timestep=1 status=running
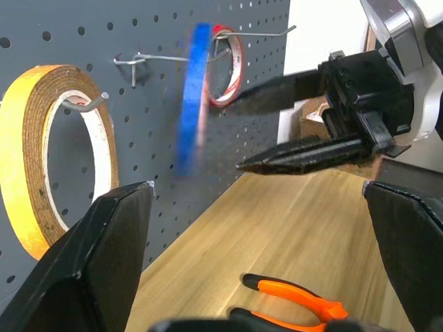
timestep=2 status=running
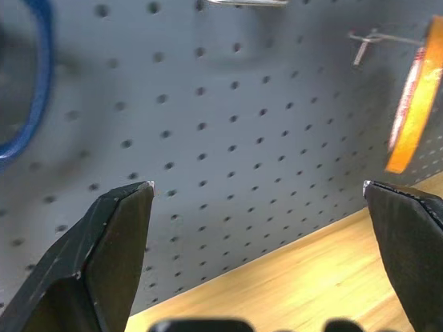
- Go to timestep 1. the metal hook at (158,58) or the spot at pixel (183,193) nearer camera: The metal hook at (158,58)
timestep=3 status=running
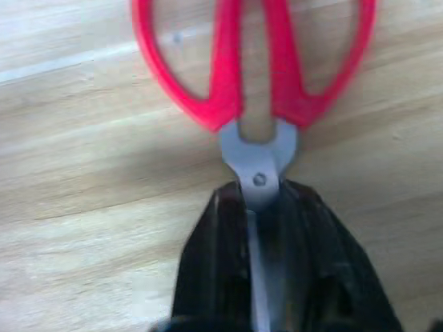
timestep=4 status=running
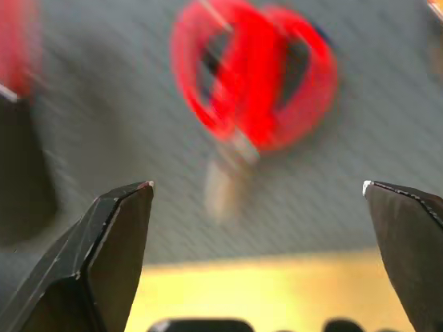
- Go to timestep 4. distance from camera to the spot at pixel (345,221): 31.0 cm
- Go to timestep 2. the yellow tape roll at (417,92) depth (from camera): 16.9 cm
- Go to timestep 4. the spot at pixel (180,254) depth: 38.1 cm
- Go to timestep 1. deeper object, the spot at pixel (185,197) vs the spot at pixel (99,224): The spot at pixel (185,197)
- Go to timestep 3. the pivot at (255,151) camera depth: 10.1 cm
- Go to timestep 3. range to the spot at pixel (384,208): 10.4 cm
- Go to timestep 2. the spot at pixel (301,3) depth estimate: 20.3 cm
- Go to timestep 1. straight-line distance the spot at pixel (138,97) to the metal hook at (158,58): 4.2 cm
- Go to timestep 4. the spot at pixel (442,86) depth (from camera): 22.6 cm
